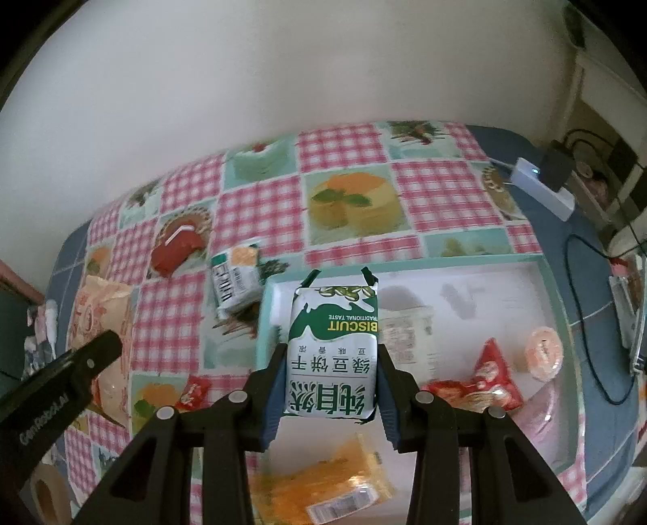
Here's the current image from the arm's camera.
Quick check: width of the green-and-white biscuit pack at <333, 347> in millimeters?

39 mm.

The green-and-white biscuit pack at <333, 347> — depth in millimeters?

105 mm.

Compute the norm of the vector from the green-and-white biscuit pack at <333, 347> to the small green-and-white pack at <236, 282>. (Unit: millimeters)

159 mm.

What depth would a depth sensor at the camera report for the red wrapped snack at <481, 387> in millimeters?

140 mm.

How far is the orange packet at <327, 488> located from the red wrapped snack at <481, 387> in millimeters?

127 mm.

